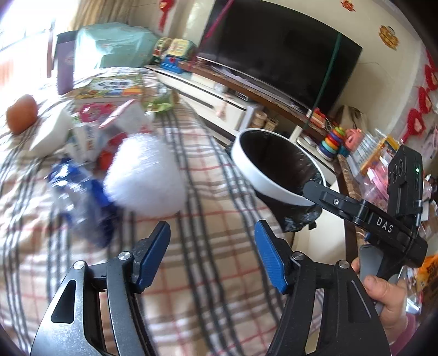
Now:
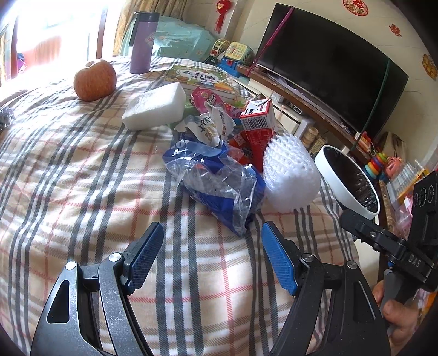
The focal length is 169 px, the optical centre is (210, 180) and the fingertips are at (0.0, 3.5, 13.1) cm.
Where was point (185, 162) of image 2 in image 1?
[52, 185]
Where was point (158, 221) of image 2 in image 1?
[47, 236]
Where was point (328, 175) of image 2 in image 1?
[243, 163]
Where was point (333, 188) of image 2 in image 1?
[248, 177]
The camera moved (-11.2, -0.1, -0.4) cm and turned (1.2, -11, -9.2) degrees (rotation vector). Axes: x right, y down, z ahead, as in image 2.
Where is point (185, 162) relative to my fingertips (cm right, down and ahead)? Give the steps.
In image 1: (52, 185)
Lens distortion: too large to triangulate
Estimated depth ≈ 14.5 cm
Right of the camera = (x - centre x) * depth / focal length = (185 - 210) * 14.5 / 169 = -2.1 cm
Down from the camera = (y - centre y) * depth / focal length = (162 - 180) * 14.5 / 169 = -1.5 cm
Offset = (right, down, depth) - fingertips = (-2.1, -1.5, 14.5) - (0.0, 3.5, 13.1) = (-2.1, -5.0, 1.4) cm
Is that point where the fingertips would close? no
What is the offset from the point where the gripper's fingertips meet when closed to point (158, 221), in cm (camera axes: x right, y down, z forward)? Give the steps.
In image 1: (47, 236)
Lens distortion: too large to triangulate
Estimated depth ≈ 14.2 cm
Right of the camera ≈ -4.7 cm
Down from the camera ≈ 3.6 cm
Offset = (right, down, depth) - fingertips = (-4.7, 3.6, 14.2) - (0.0, 3.5, 13.1) = (-4.7, 0.1, 1.1) cm
Is that point where the fingertips would close? maybe
